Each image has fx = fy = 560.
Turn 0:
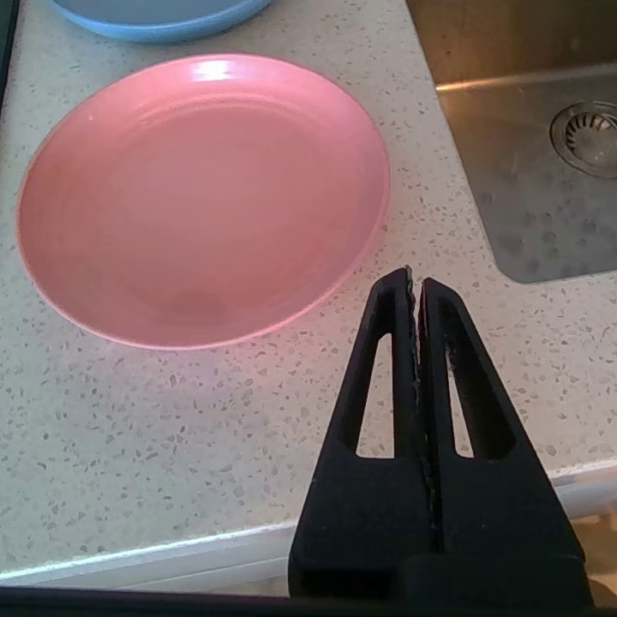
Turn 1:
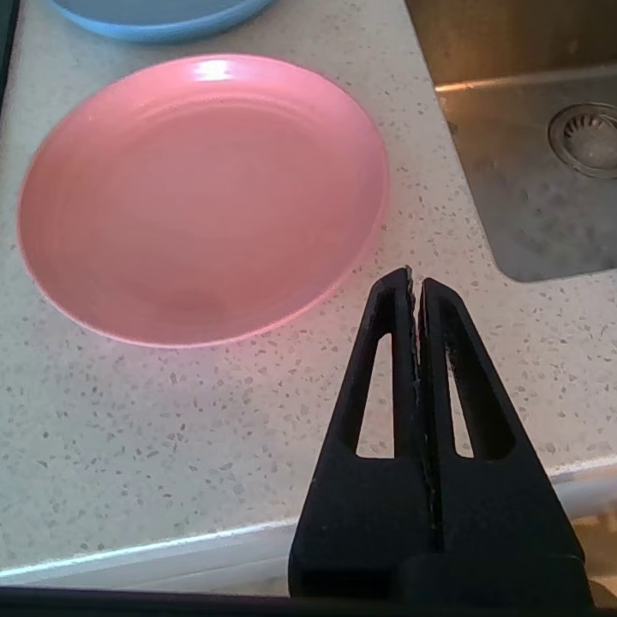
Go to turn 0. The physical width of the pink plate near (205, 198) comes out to 0.207 m.
